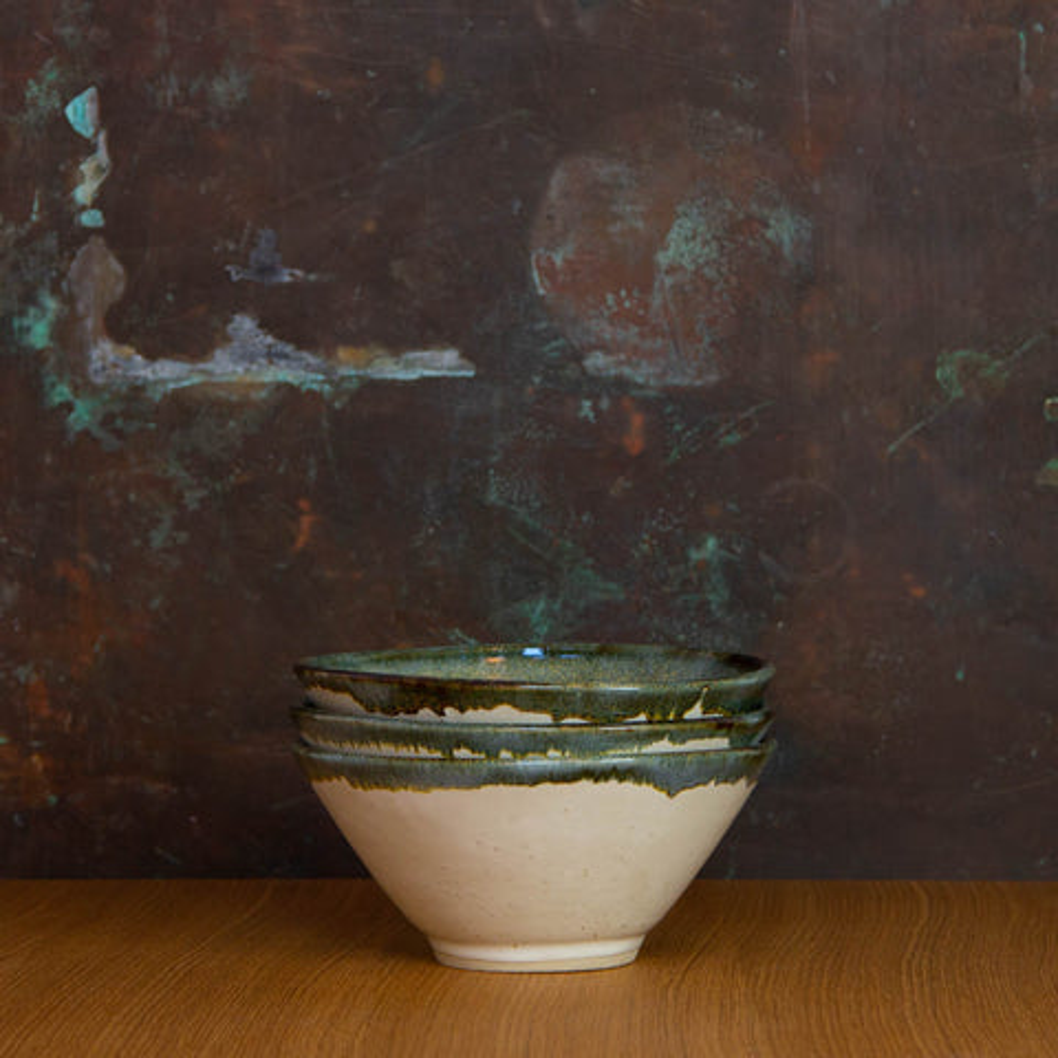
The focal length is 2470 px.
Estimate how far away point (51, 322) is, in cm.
99.1
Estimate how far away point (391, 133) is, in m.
0.989
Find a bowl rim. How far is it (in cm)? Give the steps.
Pixel: (664, 686)
Edge pixels: (294, 664), (774, 668)
Apparent size = sqrt((774 - 294)^2 + (668 - 664)^2) = 480 px
Actual size: about 16.8 cm
Depth = focal length * actual size / apparent size = 2470 * 16.8 / 480 = 86.5 cm
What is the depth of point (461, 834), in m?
0.808
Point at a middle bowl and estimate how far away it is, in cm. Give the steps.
Pixel: (521, 735)
Edge pixels: (300, 735), (763, 735)
Apparent size = 763 - 300 = 463 px
Actual size: about 15.1 cm
Depth = focal length * actual size / apparent size = 2470 * 15.1 / 463 = 80.6 cm
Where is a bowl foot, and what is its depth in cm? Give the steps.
Pixel: (536, 955)
Edge pixels: (435, 957), (638, 953)
Apparent size = sqrt((638 - 435)^2 + (957 - 953)^2) = 203 px
Actual size: about 6.8 cm
Depth = focal length * actual size / apparent size = 2470 * 6.8 / 203 = 82.7 cm
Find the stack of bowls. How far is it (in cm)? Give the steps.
Pixel: (532, 785)
Edge pixels: (316, 785), (752, 785)
Apparent size = 752 - 316 = 436 px
Actual size: about 14.4 cm
Depth = focal length * actual size / apparent size = 2470 * 14.4 / 436 = 81.6 cm
